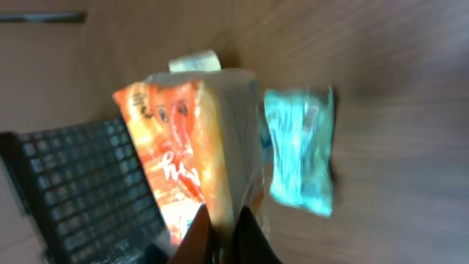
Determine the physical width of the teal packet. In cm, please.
5.8
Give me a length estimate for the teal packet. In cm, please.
12.6
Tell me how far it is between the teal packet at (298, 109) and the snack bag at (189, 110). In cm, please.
18.9
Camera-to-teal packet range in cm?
23.8
